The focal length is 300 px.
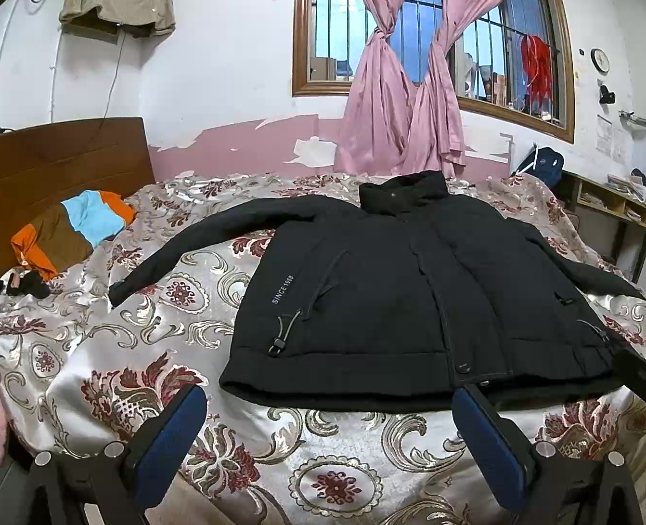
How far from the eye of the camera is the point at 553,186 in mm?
1197

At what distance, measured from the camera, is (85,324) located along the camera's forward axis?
39.8 centimetres

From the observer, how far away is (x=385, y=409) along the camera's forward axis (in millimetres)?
245

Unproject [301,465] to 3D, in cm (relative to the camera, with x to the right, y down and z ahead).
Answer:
(-2.0, 17.4, 21.4)

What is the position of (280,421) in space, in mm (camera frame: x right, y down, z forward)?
(-42, 151, 253)

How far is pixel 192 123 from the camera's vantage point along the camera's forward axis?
1.44 meters

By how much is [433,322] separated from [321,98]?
145.4cm

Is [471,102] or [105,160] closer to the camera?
[105,160]

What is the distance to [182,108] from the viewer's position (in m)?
1.40

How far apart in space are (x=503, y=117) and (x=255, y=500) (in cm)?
192.7

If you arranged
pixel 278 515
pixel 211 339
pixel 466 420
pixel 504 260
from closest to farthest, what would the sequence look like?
pixel 466 420 → pixel 278 515 → pixel 211 339 → pixel 504 260

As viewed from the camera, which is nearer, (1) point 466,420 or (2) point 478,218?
(1) point 466,420

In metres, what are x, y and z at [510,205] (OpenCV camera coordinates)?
(0.883, -0.301, 1.202)

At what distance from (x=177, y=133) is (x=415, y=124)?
1291mm

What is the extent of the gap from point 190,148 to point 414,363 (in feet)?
5.51

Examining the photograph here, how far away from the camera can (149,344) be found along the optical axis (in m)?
0.28

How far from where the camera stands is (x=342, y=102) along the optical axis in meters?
1.40

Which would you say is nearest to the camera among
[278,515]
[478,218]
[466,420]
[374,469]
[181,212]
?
[466,420]

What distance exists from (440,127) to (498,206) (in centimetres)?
51.1

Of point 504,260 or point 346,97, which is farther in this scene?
point 346,97

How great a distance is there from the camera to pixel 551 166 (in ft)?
3.88

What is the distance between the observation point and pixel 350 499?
193mm

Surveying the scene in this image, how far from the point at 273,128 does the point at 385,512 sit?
63.54 inches
